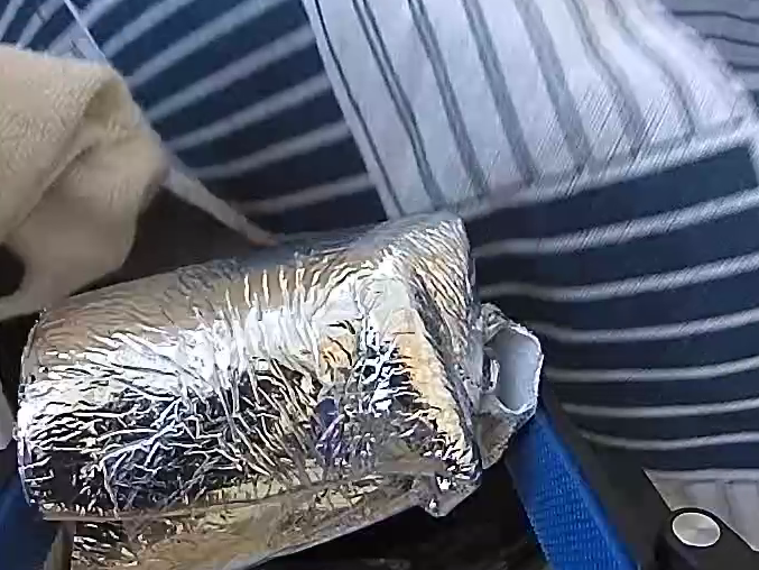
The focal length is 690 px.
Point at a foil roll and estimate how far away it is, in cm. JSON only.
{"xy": [212, 420], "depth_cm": 9.3}
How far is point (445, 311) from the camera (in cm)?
10.4
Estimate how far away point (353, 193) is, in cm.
14.7
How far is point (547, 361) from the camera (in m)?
0.138
